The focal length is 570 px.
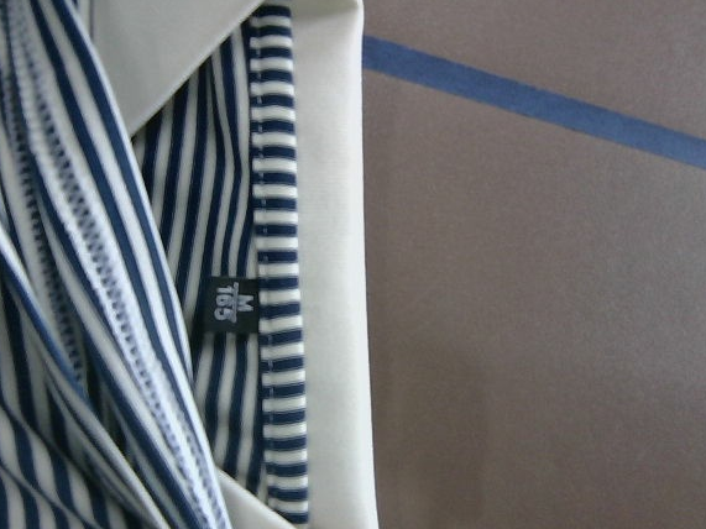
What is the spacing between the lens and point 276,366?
14.4 cm

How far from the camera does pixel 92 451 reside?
0.13 meters

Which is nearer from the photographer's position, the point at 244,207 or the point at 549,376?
the point at 244,207

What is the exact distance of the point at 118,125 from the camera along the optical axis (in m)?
0.13

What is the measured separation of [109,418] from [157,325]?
0.91 inches

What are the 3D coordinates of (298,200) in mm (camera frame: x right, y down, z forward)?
(-14, -17, 149)

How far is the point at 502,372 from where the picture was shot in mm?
180

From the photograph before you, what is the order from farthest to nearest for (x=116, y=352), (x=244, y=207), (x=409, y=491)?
1. (x=409, y=491)
2. (x=244, y=207)
3. (x=116, y=352)

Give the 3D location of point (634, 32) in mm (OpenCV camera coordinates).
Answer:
(97, -80, 200)

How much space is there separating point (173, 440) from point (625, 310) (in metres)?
0.15

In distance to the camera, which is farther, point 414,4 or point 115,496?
point 414,4

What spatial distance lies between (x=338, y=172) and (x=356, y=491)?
0.277 ft

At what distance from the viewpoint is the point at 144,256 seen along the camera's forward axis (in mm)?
131

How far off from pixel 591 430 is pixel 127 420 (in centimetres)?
14.4

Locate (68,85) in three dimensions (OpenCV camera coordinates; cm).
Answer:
(-6.5, -4.1, 13.0)

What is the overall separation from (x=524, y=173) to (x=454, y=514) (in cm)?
10.9

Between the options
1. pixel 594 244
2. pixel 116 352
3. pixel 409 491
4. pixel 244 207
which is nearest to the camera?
pixel 116 352

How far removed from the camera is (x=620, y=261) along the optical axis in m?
0.19

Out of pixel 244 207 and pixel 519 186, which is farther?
pixel 519 186

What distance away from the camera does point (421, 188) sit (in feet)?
0.57

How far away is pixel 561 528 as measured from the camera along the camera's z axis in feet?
0.60

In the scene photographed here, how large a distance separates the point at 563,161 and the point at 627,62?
0.147ft

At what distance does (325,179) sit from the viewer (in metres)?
0.15
